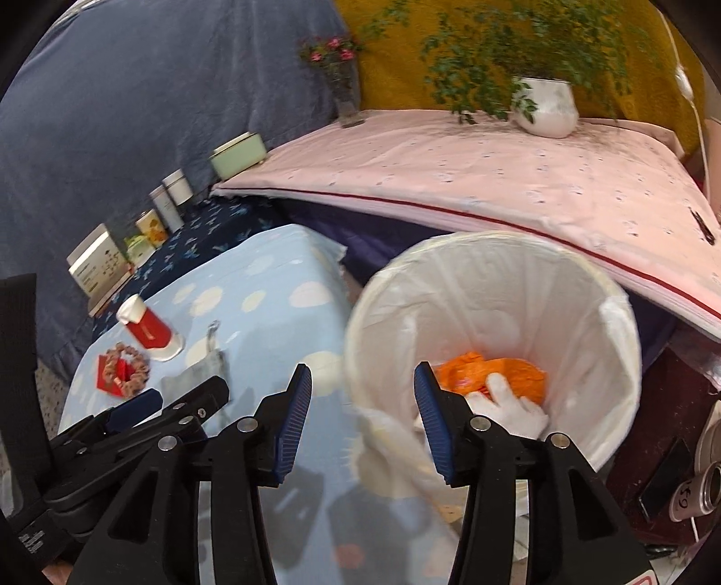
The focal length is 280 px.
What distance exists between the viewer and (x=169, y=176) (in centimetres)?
76.4

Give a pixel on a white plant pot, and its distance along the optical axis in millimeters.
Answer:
(548, 106), 364 millimeters

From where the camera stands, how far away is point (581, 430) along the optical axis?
0.157 m

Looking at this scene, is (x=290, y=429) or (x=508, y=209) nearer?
(x=290, y=429)

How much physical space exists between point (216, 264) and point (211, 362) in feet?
0.819

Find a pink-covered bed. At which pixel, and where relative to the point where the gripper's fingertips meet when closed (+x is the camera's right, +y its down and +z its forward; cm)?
(496, 180), offset (17.4, -19.6, 18.2)

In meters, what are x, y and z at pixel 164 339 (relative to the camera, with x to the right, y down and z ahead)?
(-0.248, 0.045, 0.284)

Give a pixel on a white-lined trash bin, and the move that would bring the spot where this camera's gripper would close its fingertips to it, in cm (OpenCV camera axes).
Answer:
[600, 360], offset (20.1, 1.3, 4.1)

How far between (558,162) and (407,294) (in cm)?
35.3

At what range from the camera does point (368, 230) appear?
26.81 inches

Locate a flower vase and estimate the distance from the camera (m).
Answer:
[345,90], 0.874 m

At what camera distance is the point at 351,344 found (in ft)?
0.707

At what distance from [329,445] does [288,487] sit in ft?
0.145

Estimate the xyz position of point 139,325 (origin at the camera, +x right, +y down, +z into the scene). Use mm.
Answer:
(-279, 28, 268)

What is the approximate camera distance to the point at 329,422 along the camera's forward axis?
0.189m

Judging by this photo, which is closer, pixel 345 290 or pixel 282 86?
pixel 345 290

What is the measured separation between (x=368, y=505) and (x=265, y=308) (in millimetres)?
234

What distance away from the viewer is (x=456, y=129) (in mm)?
548

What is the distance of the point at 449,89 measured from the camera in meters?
0.450

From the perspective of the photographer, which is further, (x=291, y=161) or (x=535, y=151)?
(x=291, y=161)

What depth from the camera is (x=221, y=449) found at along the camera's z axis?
6.2cm
